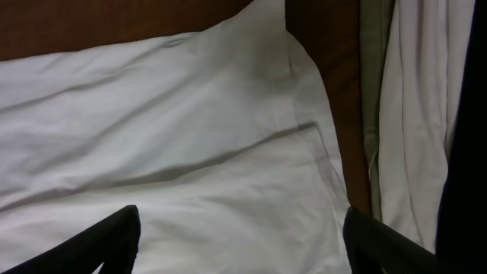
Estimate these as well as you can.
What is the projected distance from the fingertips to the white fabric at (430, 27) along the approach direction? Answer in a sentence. Along where the gripper points, the separation between its tips and the white fabric at (430, 27) is 15 centimeters.
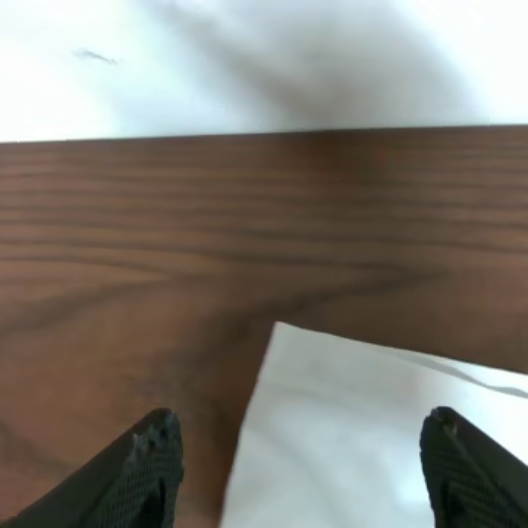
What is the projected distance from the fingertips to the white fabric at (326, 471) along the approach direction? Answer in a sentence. Along where the gripper points, the separation between its tips and the white fabric at (326, 471) is 4 centimeters.
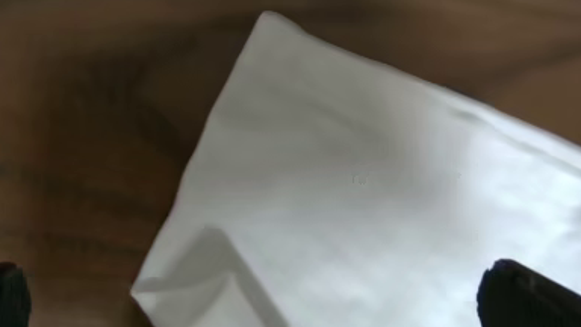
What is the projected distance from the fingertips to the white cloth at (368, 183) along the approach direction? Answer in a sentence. Along where the gripper points, the separation between its tips and the white cloth at (368, 183) is 7 centimeters.
